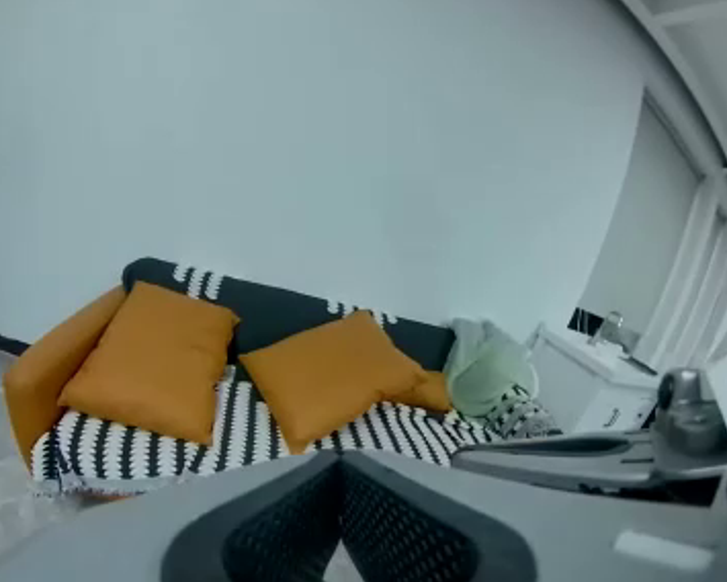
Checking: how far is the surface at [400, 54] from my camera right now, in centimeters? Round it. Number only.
104
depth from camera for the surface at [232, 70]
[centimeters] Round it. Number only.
91
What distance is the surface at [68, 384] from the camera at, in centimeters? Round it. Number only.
56
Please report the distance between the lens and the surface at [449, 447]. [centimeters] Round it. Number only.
103
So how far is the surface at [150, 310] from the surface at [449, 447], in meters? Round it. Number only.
1.13
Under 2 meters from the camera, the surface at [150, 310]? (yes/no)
Yes
